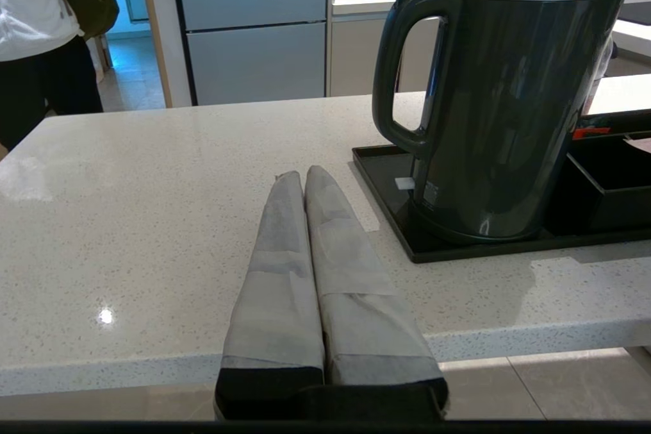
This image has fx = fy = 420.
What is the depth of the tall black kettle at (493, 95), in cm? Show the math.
Real size ≈ 18.6 cm
Edges: (377, 59), (577, 122)
Size in pixels = √((577 - 377)² + (122 - 59)²) = 210 px
Distance = focal length · real size / size in pixels = 420 · 18.6 / 210 = 37.2 cm
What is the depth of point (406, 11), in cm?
36.2
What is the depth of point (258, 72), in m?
2.07
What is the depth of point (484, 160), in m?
0.39
